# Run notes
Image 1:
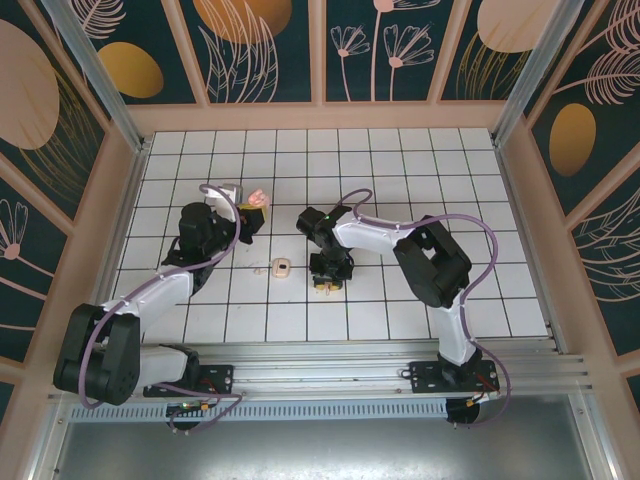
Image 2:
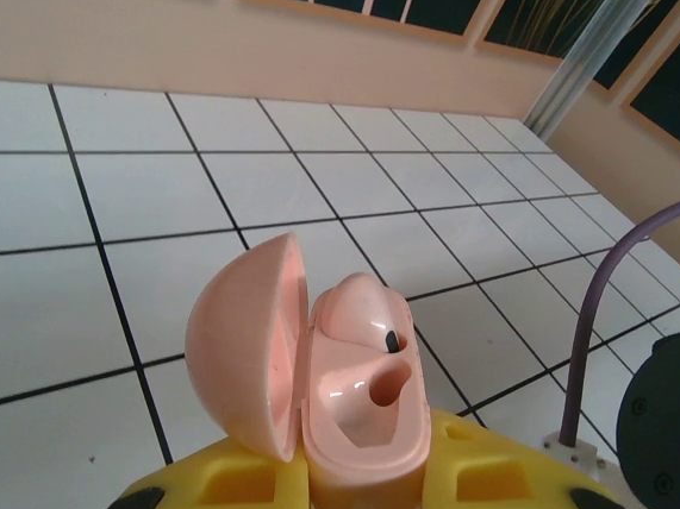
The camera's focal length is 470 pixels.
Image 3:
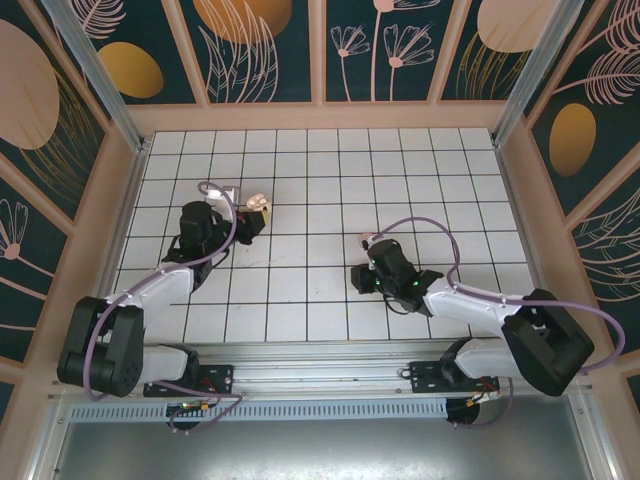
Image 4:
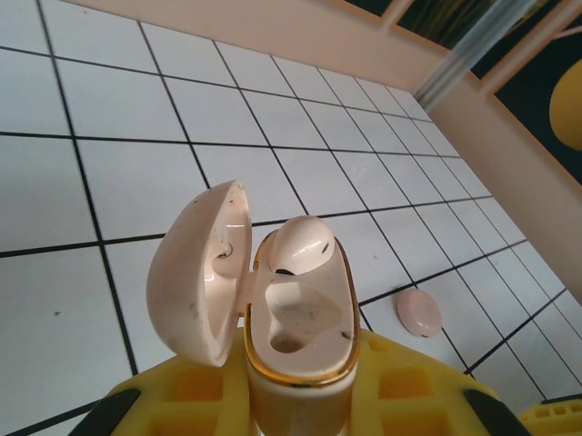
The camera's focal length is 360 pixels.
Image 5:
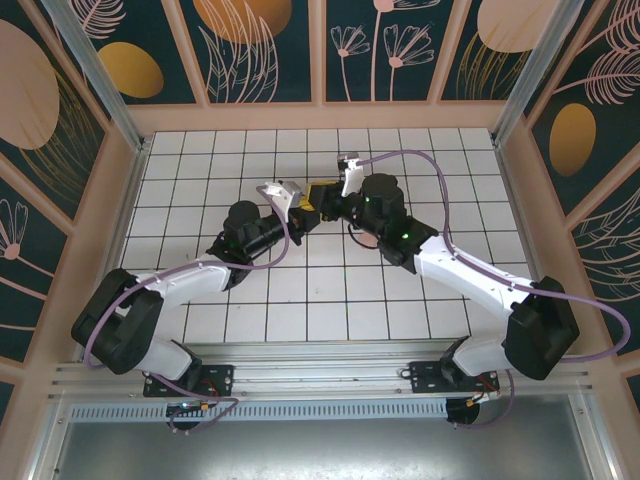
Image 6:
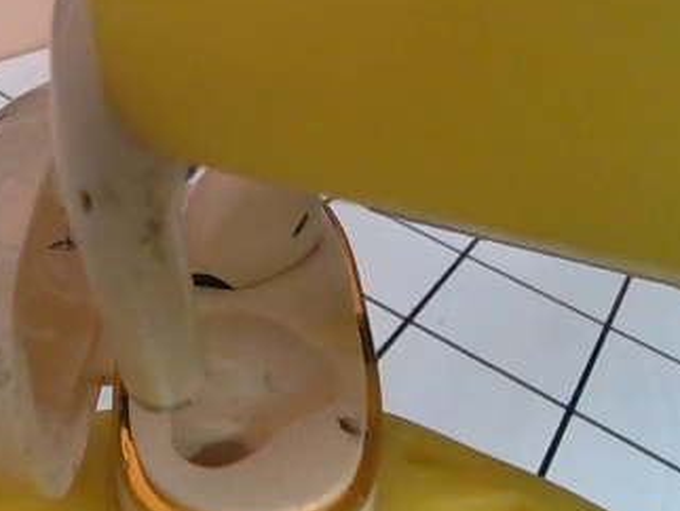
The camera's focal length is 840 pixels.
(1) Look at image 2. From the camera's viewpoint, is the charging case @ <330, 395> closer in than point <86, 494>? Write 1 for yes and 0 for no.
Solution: 1
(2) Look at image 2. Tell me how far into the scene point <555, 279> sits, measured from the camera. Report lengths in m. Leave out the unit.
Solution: 0.495
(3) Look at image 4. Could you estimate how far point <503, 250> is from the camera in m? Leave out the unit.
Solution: 0.575
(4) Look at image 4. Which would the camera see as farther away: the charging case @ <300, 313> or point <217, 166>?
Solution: point <217, 166>
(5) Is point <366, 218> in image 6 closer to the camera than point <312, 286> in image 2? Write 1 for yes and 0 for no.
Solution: 0
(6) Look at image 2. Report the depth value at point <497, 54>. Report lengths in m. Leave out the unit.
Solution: 0.676
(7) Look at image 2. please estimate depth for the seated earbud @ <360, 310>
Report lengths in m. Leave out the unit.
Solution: 0.085
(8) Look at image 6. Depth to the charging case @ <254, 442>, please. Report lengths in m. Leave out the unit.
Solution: 0.070
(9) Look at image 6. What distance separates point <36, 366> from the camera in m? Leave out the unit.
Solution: 0.062
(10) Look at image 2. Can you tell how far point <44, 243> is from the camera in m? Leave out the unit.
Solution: 0.306
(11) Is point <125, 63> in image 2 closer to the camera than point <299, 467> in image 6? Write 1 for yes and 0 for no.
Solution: 0
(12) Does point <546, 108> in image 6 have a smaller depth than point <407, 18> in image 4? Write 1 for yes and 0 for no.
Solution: 1
